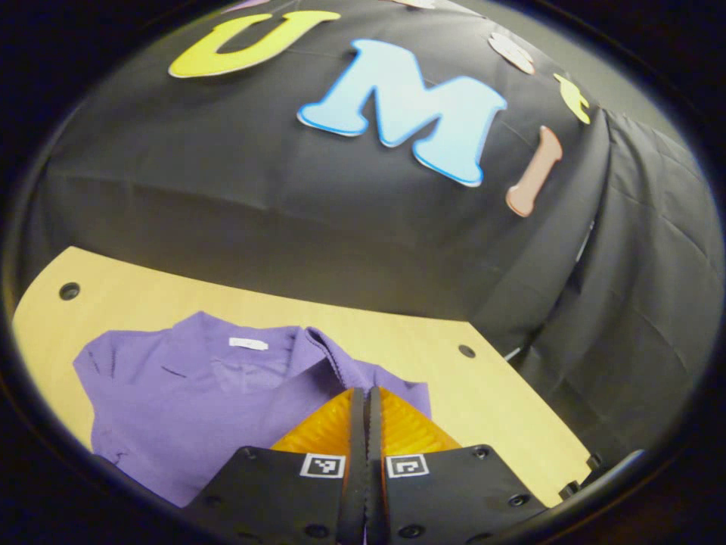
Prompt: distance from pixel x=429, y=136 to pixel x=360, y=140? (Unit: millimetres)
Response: 131 millimetres

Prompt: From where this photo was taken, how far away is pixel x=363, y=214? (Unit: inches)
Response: 17.3 inches

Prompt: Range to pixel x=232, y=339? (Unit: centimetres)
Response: 31.7 centimetres

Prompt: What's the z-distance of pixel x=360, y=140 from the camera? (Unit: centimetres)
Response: 36.4 centimetres

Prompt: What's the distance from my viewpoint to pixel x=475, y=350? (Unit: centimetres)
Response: 56.5 centimetres

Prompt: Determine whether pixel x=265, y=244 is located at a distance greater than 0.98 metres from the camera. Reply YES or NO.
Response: NO

